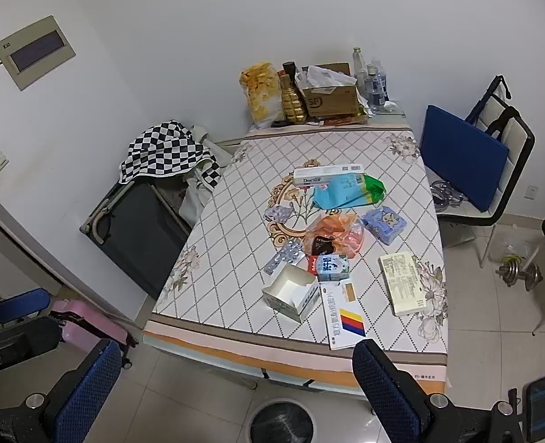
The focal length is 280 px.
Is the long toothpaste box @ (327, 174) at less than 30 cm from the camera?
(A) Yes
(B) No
B
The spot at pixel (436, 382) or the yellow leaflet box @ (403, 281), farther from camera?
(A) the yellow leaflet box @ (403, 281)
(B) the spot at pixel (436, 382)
A
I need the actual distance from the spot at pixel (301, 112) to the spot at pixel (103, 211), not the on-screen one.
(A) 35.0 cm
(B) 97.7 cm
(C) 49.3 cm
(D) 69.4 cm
B
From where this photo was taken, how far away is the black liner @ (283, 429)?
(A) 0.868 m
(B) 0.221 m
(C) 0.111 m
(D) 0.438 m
A
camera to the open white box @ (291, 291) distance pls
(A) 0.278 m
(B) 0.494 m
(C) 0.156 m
B
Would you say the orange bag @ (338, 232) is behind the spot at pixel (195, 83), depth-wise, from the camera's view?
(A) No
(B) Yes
A
